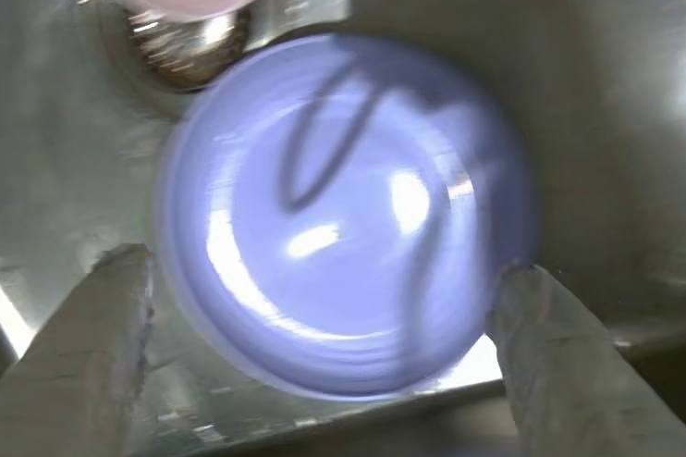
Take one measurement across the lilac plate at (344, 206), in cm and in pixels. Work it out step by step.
True span ≈ 20.9 cm
Opposite edges: (241, 367), (440, 59)
Apparent span = sqrt((440 - 241)^2 + (367 - 59)^2) = 367 px
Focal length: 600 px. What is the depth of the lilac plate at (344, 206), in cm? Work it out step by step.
Distance = focal length * true span / apparent span = 600 * 20.9 / 367 = 34.2 cm
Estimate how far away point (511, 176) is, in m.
0.315
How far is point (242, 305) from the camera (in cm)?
37.0
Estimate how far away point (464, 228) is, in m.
0.325
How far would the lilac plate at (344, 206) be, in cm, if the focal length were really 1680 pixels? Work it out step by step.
Distance = focal length * true span / apparent span = 1680 * 20.9 / 367 = 95.7 cm
